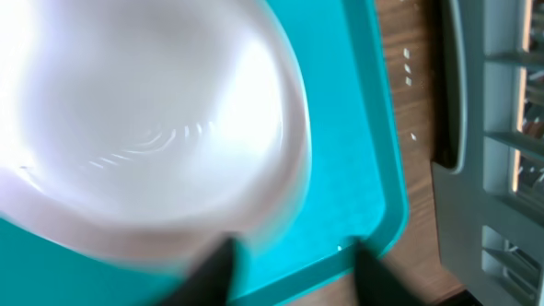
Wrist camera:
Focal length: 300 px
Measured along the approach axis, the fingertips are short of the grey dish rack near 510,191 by 102 millimetres.
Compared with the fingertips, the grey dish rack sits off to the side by 152 millimetres to the right.
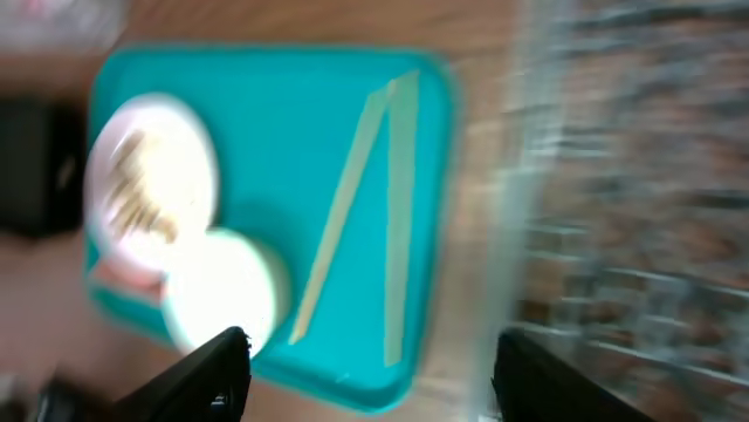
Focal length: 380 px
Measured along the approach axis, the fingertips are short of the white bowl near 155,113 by 340 millimetres.
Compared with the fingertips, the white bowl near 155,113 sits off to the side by 236 millimetres to the left.
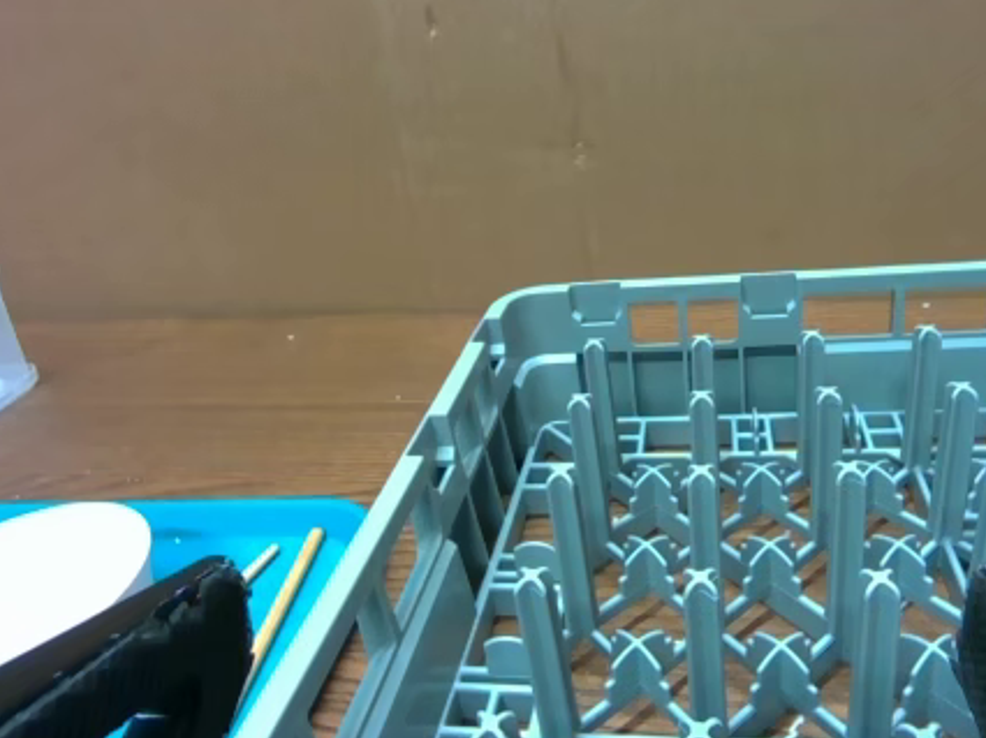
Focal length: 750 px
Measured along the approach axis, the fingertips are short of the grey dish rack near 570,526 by 156 millimetres.
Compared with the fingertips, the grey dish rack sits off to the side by 13 millimetres to the left.
